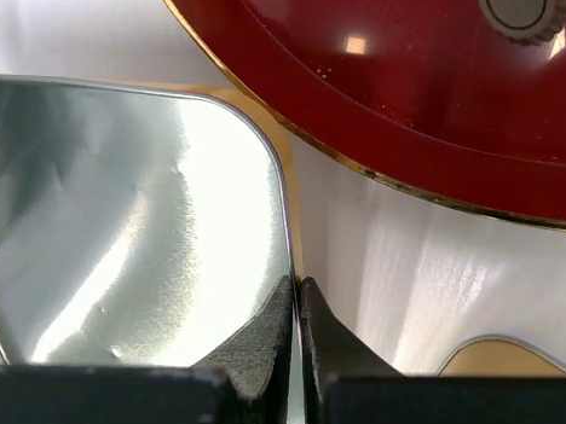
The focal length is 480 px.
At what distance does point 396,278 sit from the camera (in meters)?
0.174

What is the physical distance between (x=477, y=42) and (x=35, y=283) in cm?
20.2

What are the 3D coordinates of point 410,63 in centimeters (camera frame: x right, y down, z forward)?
(3.9, -4.5, 14.4)

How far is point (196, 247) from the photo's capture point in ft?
0.571

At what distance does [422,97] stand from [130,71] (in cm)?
13.0

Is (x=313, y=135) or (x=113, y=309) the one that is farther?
(x=113, y=309)

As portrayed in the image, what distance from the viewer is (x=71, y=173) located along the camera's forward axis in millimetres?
184

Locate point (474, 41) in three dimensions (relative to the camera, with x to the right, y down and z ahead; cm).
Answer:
(5.4, -4.8, 13.2)

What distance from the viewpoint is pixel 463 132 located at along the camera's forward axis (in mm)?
141

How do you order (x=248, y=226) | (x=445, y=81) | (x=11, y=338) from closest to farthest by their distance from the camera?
(x=445, y=81)
(x=248, y=226)
(x=11, y=338)

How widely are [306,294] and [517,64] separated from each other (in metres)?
0.085

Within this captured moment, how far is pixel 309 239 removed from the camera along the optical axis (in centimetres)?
18.9

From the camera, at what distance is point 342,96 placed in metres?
0.158

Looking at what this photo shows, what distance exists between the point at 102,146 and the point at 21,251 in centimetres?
7.4

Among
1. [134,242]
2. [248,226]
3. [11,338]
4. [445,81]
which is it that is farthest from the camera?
[11,338]

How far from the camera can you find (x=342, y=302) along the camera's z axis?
0.190m

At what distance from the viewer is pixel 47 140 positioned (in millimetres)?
181

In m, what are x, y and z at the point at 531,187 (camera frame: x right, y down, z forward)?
(0.067, -0.007, 0.124)

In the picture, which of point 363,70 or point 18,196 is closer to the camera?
point 363,70

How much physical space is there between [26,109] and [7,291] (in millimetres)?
93

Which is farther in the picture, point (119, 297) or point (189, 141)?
point (119, 297)

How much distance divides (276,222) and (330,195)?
0.031m

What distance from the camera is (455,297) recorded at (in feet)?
0.536
